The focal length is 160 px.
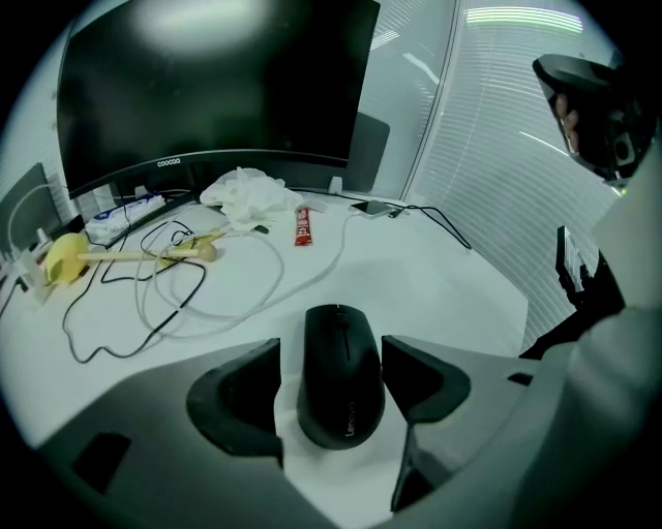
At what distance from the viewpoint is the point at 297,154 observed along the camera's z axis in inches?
8.88

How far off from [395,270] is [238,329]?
220 mm

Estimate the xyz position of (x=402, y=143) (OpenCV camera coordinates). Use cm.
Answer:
(26.2, -44.5, 46.7)

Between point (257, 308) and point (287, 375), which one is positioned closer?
point (287, 375)

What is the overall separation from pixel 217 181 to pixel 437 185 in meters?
0.70

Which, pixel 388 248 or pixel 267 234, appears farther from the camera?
pixel 388 248

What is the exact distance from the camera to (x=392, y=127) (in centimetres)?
41.6

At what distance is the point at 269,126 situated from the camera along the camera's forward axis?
183 mm

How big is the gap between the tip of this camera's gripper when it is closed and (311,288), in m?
0.08

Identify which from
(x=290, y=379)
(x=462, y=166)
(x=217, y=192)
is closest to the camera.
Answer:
(x=290, y=379)

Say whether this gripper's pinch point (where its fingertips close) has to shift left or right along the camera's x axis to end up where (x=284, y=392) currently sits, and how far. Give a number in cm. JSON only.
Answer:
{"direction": "left", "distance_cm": 4.3}

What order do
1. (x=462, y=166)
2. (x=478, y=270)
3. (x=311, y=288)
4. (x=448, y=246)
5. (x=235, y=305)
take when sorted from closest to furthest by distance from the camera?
(x=235, y=305) < (x=311, y=288) < (x=478, y=270) < (x=448, y=246) < (x=462, y=166)

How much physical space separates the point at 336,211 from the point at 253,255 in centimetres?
23.4

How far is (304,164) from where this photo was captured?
0.38 metres

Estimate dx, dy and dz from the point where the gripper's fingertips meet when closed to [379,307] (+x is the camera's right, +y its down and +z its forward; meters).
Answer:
(0.046, -0.001, 0.064)

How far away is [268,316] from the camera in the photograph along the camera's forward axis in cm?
13.9

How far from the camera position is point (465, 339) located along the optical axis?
153mm

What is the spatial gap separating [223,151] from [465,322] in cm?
43.8

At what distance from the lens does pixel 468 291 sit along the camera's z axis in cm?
22.8

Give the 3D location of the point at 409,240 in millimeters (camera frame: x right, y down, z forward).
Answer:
(172, -51, 328)

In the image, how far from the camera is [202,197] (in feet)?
0.70

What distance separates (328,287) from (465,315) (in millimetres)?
209

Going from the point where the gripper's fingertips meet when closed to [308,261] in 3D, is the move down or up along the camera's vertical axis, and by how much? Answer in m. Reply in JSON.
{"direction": "up", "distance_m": 0.055}

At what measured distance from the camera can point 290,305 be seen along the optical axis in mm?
154

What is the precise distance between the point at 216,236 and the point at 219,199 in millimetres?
75

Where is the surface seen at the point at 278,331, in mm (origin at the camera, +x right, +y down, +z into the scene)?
(-48, 62, 131)

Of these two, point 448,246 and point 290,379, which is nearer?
point 290,379
